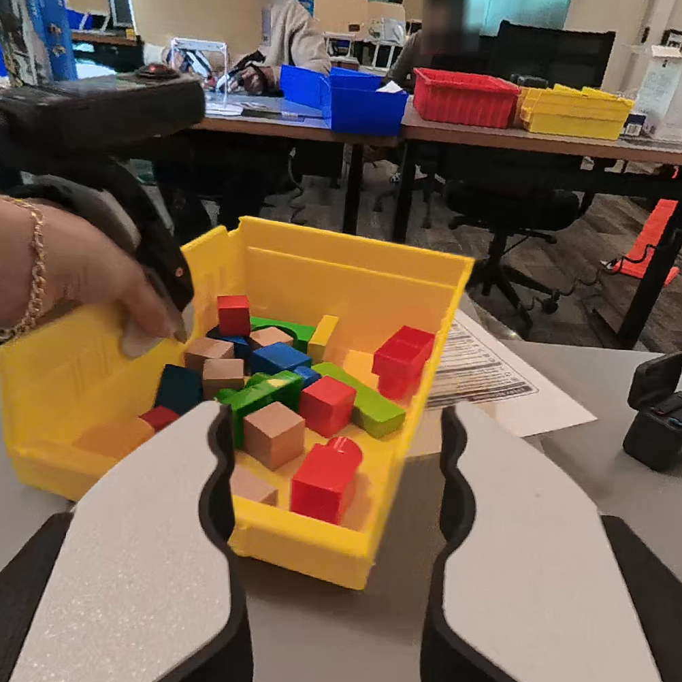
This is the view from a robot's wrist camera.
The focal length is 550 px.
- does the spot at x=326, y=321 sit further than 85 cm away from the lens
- nope
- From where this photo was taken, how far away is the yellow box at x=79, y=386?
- about 33 cm
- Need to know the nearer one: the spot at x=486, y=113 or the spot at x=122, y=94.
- the spot at x=122, y=94
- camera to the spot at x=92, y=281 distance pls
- about 31 cm
